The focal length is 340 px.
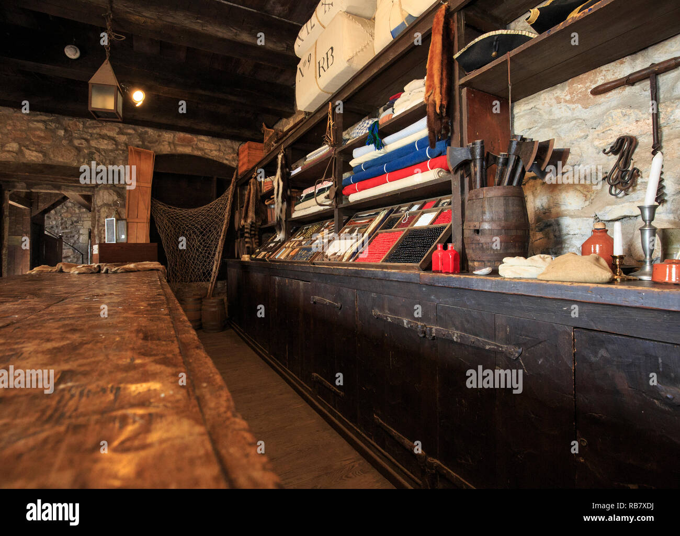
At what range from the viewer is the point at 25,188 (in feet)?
18.2

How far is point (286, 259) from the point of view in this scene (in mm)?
3557

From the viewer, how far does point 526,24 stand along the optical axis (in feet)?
5.97

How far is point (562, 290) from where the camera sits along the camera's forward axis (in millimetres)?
1069

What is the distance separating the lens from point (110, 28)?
324 centimetres

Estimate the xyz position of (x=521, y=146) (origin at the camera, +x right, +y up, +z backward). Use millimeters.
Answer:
(800, 533, -1502)

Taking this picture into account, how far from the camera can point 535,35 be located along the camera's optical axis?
1.50m

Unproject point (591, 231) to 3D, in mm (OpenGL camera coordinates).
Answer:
(1174, 172, -1595)

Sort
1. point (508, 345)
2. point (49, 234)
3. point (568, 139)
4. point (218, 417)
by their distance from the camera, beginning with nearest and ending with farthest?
1. point (218, 417)
2. point (508, 345)
3. point (568, 139)
4. point (49, 234)

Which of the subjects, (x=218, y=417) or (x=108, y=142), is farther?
(x=108, y=142)

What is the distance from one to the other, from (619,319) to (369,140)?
199 cm

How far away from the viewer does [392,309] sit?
1860mm

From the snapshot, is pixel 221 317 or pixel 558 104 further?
pixel 221 317

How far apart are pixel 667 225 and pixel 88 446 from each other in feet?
6.06

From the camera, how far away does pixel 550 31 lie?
1374mm

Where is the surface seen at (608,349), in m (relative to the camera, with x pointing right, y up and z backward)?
(0.78, -0.24, -0.99)

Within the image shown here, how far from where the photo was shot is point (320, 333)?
8.67 ft

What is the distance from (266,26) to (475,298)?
152 inches

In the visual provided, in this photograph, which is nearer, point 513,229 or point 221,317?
point 513,229

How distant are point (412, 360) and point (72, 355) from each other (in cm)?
143

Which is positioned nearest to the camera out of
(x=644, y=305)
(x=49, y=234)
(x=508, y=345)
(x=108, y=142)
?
(x=644, y=305)

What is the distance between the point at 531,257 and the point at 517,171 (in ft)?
1.56
